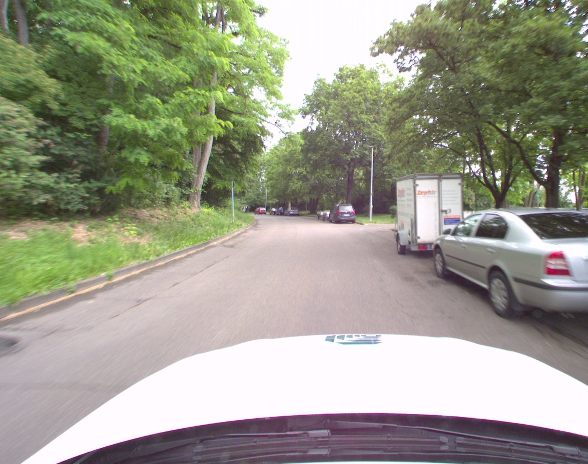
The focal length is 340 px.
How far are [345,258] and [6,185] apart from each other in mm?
7562

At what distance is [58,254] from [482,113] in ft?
31.2

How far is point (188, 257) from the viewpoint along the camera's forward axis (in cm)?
1090

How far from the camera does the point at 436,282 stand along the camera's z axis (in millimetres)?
6292

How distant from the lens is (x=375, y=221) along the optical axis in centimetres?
2611

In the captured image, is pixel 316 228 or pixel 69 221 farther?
pixel 316 228

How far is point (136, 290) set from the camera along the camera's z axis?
7045mm

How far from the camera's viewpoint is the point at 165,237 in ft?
39.4

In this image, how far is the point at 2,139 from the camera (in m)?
7.46

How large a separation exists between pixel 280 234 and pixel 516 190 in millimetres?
20990

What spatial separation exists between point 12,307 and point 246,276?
3.67 m

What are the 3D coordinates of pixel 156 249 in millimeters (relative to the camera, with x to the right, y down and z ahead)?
(-3543, 421, 10053)

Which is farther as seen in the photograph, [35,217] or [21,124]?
[35,217]

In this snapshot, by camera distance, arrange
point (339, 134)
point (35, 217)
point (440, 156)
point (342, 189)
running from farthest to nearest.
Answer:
point (342, 189) → point (339, 134) → point (440, 156) → point (35, 217)

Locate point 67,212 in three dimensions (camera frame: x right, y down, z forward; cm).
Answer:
(-599, -56, 1050)

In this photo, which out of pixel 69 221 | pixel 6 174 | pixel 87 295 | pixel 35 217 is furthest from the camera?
pixel 69 221

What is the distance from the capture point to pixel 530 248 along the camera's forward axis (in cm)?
374

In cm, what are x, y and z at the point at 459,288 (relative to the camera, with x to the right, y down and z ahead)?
(300, 101, 591)

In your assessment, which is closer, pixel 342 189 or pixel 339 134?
pixel 339 134

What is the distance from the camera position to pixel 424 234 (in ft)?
29.9

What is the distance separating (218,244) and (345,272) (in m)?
7.41

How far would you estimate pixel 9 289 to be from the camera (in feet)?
19.7

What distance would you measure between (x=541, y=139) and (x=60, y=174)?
1829 cm
